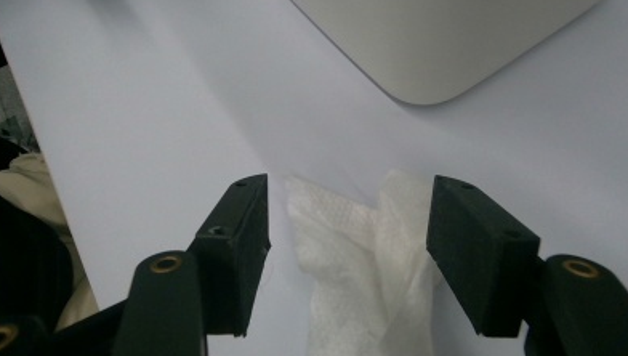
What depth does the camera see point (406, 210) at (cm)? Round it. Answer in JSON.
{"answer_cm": 19}

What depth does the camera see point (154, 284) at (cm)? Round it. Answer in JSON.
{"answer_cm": 6}

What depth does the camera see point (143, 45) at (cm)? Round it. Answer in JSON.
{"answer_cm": 29}

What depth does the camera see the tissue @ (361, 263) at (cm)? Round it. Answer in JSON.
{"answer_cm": 18}

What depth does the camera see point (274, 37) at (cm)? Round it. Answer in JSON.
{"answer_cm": 26}

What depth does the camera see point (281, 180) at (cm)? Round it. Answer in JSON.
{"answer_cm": 21}

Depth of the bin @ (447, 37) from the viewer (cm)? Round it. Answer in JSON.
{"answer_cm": 23}

